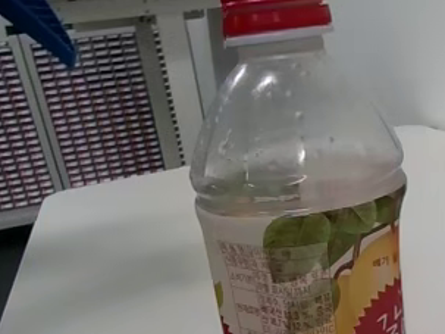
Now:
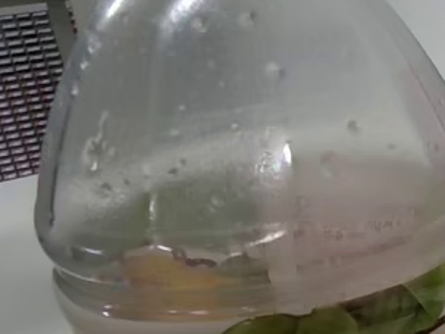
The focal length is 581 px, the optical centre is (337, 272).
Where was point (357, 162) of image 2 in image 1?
[332, 153]
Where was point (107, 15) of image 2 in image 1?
[231, 87]
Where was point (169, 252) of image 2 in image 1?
[252, 187]
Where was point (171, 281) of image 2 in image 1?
[252, 200]
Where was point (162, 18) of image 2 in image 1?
[254, 91]
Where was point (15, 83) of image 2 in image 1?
[101, 98]
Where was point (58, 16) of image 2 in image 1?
[143, 37]
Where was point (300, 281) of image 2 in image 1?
[305, 202]
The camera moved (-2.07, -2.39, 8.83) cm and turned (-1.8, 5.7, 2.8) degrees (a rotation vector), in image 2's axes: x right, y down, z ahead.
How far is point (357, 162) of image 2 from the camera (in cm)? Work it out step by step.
Same point in image 1: (332, 153)
Lens distortion: small
With the camera's turn undone = (332, 153) rotated by (1.8, -5.7, -2.8) degrees = (267, 135)
Disparity in x = 267 - 357 = -90 px
Pixels from centre = 267 - 337 = -70 px
Depth = (focal length * move right - pixels from centre * move ahead) / disparity = (581 * (-2.07) - (-70) * 8.83) / (-90) = (-1202.67 - (-618.1)) / (-90) = -584.57 / (-90) = 6.5 cm
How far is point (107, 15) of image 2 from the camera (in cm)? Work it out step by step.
Same point in image 1: (231, 87)
Lens distortion: small
With the camera's turn undone = (231, 87) rotated by (1.8, -5.7, -2.8) degrees = (159, 69)
Disparity in y = 69 - 15 = 54 px
Pixels from centre = 69 - 272 = -203 px
Depth = (focal length * move down - pixels from centre * move ahead) / disparity = (581 * (-2.39) - (-203) * 8.83) / 54 = (-1388.59 - (-1792.49)) / 54 = 403.9 / 54 = 7.5 cm
